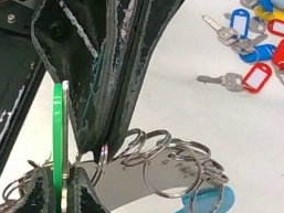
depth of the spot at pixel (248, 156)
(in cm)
46.5 centimeters.
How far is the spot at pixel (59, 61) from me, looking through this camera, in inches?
7.3 inches.
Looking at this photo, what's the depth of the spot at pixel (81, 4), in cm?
18.5 centimeters.
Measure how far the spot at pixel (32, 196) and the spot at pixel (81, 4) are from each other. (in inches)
4.0 inches.
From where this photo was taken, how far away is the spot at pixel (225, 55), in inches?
21.0 inches.
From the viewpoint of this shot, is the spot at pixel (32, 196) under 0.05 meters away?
Nope.
